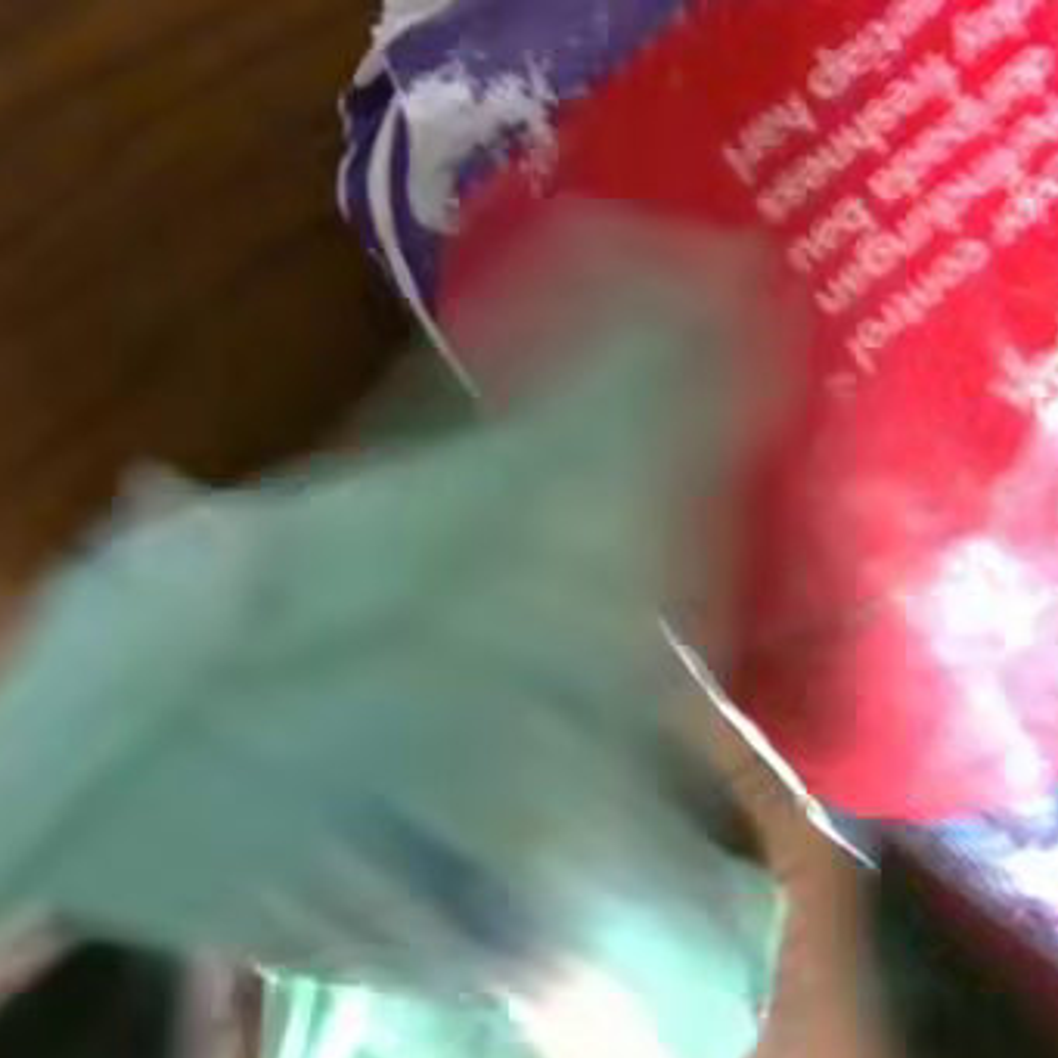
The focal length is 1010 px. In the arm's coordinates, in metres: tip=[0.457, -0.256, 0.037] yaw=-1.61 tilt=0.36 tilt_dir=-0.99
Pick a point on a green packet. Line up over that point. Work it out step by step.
Green packet: pixel (355, 715)
Going straight down, the gripper lands at: (489, 908)
Offset right in the image ≈ -0.012 m
Offset up in the image ≈ 0.020 m
Image right, in the arm's axes = (cos(yaw), sin(yaw)) = (cos(-1.61), sin(-1.61)) = (-0.039, -0.999)
Image up, in the arm's axes = (-sin(yaw), cos(yaw)) = (0.999, -0.039)
Move = offset right · image right + offset up · image up = -0.012 · (-0.039, -0.999) + 0.020 · (0.999, -0.039) = (0.020, 0.011) m
New position = tip + move = (0.457, -0.256) + (0.020, 0.011) = (0.477, -0.245) m
Length of the move = √(0.020² + 0.011²) = 0.023 m
Lined up to begin with (within 0.02 m)? 0.023 ≥ 0.02, so no
